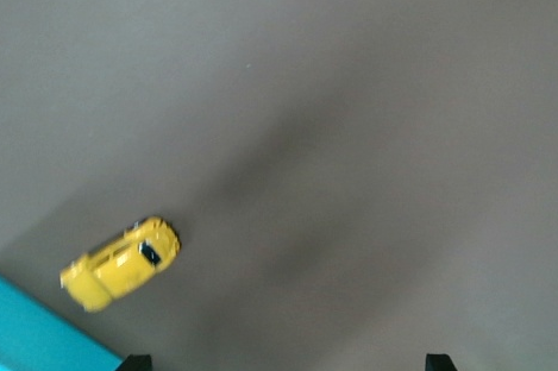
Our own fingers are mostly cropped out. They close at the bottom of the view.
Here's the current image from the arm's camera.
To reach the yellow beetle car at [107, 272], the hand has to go left.
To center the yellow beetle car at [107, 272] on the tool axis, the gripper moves 0.173 m to the left and 0.031 m down.
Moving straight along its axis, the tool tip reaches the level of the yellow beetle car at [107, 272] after 0.230 m.
